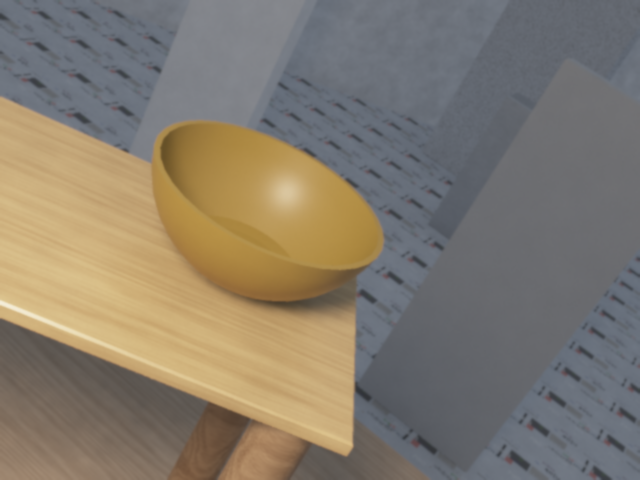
Query: Measured from the camera, is the bowl at <260, 211> farther than point <563, 219>?
Result: No
Query: Any idea how far the bowl at <260, 211> is from point <289, 410>? (Unit: cm) Round it.
Result: 14 cm
Query: Is point <198, 479> or point <149, 152> the nearer one?
Result: Point <198, 479>
Query: Checking: how far is point <563, 219> from point <53, 89>? (Unit: cm) Round it.
Result: 156 cm
Query: Please estimate how far point <322, 332> lies from point <149, 152>. (Unit: cm) Round it.
Result: 198 cm
Query: Let me know whether point <53, 89> is farther from the camera than 300 cm.
Result: No
